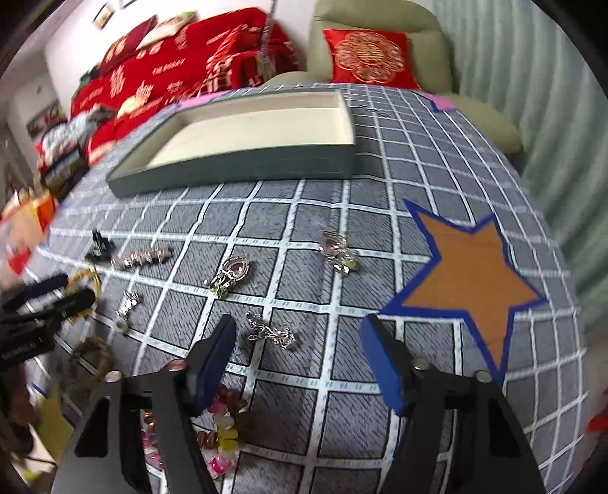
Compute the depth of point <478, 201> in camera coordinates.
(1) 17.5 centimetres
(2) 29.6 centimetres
(1) 17.5 centimetres
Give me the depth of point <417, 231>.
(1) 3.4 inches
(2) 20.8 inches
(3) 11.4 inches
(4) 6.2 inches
(4) 6.2 inches
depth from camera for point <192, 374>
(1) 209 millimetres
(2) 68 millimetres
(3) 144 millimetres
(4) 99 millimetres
(2) 68 millimetres
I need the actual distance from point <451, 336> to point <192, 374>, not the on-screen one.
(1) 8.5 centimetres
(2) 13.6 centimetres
(2) 13.6 centimetres
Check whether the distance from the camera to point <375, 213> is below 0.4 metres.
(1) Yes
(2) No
(1) Yes
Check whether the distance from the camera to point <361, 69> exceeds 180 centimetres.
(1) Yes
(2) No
(2) No
